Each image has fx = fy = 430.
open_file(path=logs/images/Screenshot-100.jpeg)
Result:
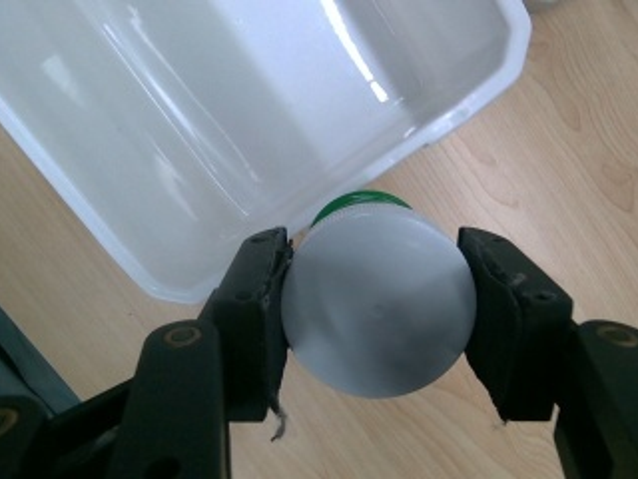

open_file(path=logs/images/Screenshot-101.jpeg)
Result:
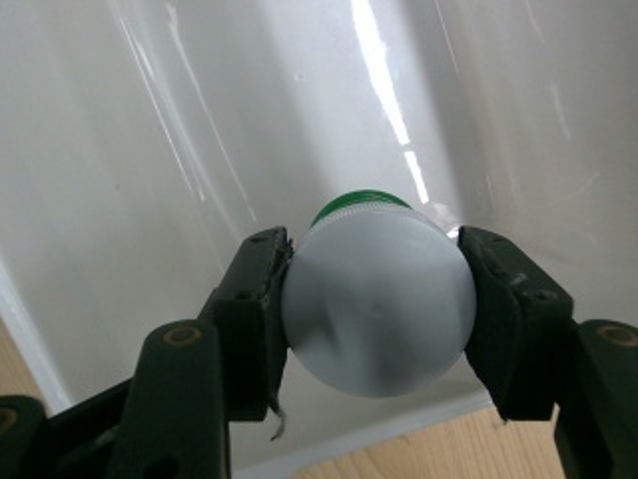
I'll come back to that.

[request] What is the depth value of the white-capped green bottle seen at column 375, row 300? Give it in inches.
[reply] 3.4 inches
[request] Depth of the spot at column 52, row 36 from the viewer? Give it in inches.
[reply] 6.5 inches
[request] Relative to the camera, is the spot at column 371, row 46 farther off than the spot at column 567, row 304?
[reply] yes
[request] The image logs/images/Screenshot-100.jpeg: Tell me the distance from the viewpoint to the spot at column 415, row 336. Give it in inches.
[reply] 3.4 inches
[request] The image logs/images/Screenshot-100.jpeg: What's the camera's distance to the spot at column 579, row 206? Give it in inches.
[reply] 11.0 inches
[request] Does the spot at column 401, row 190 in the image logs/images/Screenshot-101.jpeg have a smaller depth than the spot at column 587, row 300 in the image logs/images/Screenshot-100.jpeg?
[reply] yes
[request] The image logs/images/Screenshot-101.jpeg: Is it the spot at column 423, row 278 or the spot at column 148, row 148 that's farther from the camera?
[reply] the spot at column 148, row 148
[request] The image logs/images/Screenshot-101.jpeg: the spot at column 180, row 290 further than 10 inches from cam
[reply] no
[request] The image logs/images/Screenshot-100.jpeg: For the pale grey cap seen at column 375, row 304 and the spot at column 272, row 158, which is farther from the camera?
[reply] the spot at column 272, row 158
